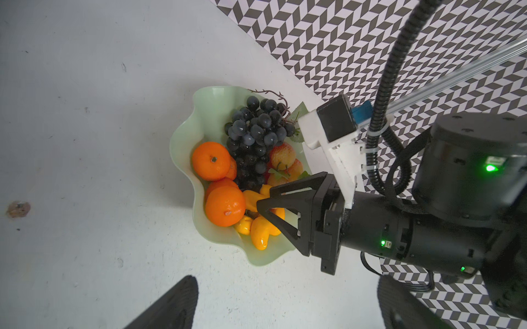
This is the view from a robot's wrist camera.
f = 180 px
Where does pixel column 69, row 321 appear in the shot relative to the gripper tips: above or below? Pixel column 69, row 321 appears below the gripper tips in the shot.
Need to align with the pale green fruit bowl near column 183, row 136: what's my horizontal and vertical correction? Correction is 9.5 cm to the left and 3.6 cm up.
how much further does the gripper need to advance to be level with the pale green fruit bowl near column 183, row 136 11.9 cm ahead.
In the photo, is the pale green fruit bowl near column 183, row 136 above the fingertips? Yes.
